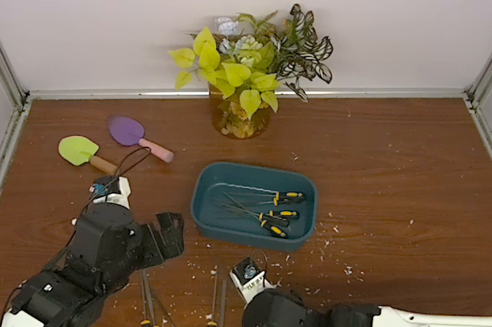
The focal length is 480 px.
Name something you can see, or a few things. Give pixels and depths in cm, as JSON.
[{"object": "file tool", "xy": [287, 196], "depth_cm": 101.0}, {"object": "teal plastic storage box", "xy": [261, 210], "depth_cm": 100.9}, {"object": "amber vase with plants", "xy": [241, 101], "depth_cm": 96.5}, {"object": "purple toy shovel", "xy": [126, 131], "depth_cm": 117.1}, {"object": "green toy shovel", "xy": [77, 150], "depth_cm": 113.4}]
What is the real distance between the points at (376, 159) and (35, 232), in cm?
76.9
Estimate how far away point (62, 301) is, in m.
0.549
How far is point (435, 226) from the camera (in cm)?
100.6
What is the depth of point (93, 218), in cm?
59.2
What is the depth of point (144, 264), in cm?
71.1
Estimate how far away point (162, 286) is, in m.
0.922
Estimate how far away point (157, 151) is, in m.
1.105
